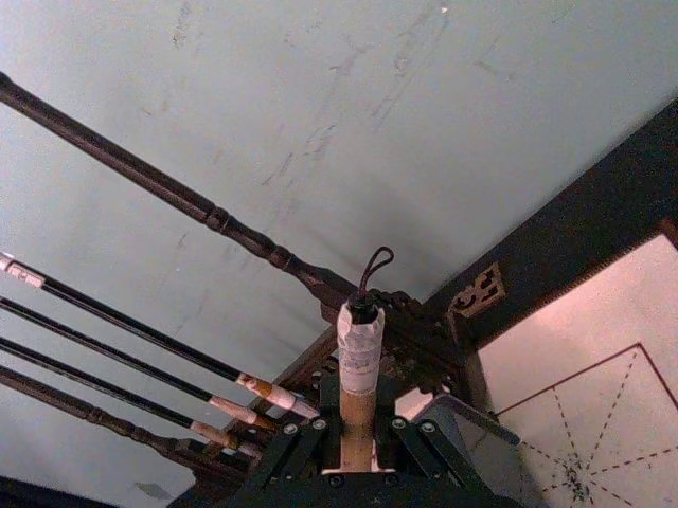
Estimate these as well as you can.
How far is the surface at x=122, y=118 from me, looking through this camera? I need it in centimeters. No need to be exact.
32
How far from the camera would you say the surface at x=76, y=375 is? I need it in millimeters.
304
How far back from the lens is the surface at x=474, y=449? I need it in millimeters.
206
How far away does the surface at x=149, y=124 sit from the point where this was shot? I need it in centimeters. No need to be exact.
32
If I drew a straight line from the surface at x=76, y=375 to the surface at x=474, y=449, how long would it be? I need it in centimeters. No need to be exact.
28
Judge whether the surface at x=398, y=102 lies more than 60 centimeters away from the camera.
No.
